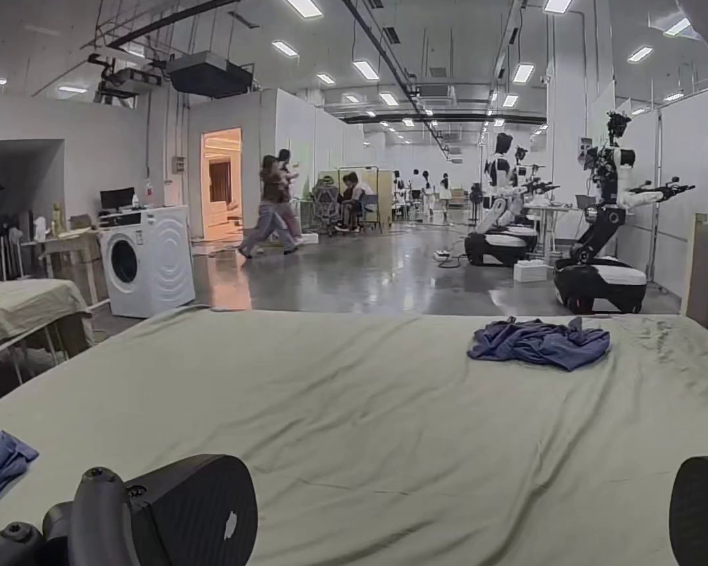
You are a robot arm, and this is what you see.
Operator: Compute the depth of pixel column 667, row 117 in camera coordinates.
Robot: 224.9 centimetres
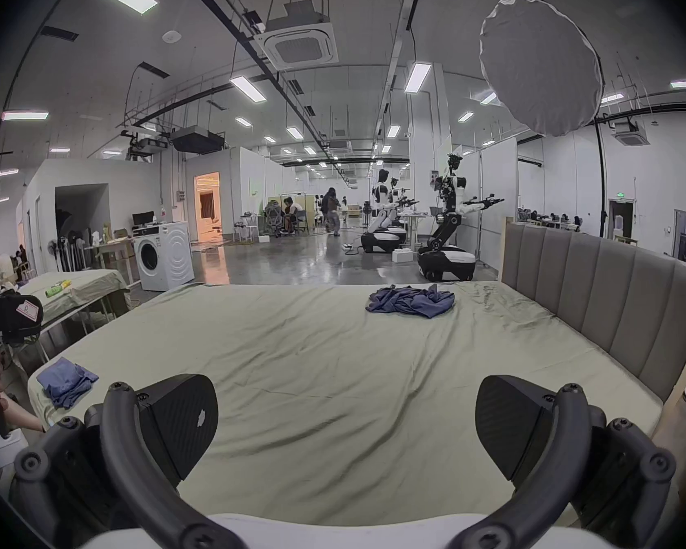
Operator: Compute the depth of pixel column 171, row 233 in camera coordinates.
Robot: 238.5 centimetres
